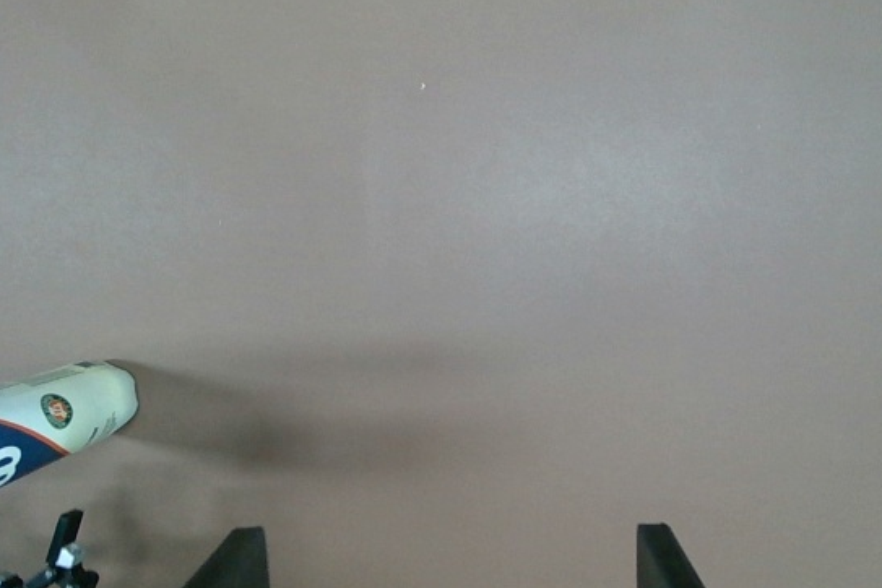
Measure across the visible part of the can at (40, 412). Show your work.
Physical span ≈ 6.4 cm
Endpoints: (25, 381), (61, 457)
Apparent span = √((61 − 25)² + (457 − 381)²) = 84 px
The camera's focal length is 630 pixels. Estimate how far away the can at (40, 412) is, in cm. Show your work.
Depth = focal length × physical span / apparent span = 630 × 6.4 / 84 = 48.0 cm
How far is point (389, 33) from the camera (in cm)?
56.6
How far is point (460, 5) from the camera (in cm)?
56.4
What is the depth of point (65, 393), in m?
0.481
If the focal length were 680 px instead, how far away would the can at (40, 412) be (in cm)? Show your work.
Depth = focal length × physical span / apparent span = 680 × 6.4 / 84 = 51.8 cm
